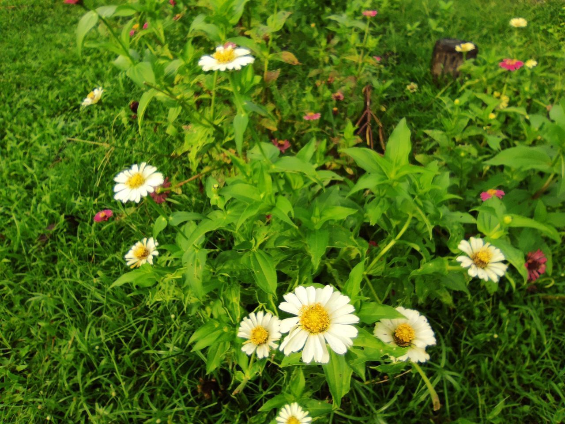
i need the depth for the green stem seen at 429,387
21.5 inches.

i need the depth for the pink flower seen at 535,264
24.6 inches.

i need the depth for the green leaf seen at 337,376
18.1 inches.

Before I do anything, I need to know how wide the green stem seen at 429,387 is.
0.2 inches.

